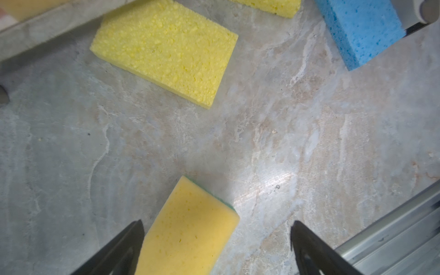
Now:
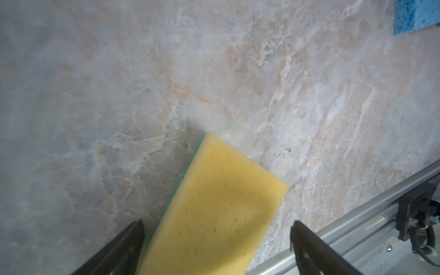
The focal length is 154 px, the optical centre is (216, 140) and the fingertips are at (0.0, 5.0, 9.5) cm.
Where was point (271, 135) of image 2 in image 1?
[259, 181]
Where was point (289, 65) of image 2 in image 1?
[258, 133]
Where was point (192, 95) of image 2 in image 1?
[199, 174]
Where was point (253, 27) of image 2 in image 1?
[226, 123]
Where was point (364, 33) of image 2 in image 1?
[316, 84]
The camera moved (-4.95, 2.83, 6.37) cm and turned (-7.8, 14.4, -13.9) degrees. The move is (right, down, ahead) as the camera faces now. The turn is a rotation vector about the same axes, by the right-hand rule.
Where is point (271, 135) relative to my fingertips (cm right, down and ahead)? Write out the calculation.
Match in image 1: (259, 181)
Lens distortion: small
Corrected for the turn = (259, 181) rotated by (7.8, -14.4, 13.9) degrees = (211, 162)
Shift in x = 211 - 271 = -60 px
Pixels from centre = 211 - 216 = -5 px
Depth = (focal length · move right - pixels from centre · move ahead) / shift = (154 · (-4.95) - (-5) · 6.37) / (-60) = (-762.3 - (-31.85)) / (-60) = -730.45 / (-60) = 12.2 cm
Right of the camera = (x - centre x) · depth / focal length = (271 - 216) · 12.2 / 154 = 4.4 cm
Down from the camera = (y - centre y) · depth / focal length = (135 - 140) · 12.2 / 154 = -0.4 cm
From the fingertips = (right, down, depth) - fingertips = (4.4, -0.4, 12.2) - (0.0, 5.0, 9.5) = (4.4, -5.4, 2.7) cm
Is that point where the fingertips would close? no
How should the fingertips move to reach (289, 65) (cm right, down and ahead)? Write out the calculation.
Match in image 1: (258, 133)
Lens distortion: small
Corrected for the turn = (258, 133) rotated by (7.8, -14.4, 13.9) degrees = (222, 118)
Shift in x = 222 - 289 = -67 px
Pixels from centre = 222 - 216 = 6 px
Depth = (focal length · move right - pixels from centre · move ahead) / shift = (154 · (-4.95) - 6 · 6.37) / (-67) = (-762.3 - 38.22) / (-67) = -800.52 / (-67) = 11.9 cm
Right of the camera ≈ 5.6 cm
Down from the camera ≈ -5.4 cm
From the fingertips = (right, down, depth) - fingertips = (5.6, -5.4, 11.9) - (0.0, 5.0, 9.5) = (5.6, -10.4, 2.4) cm
Is that point where the fingertips would close? no
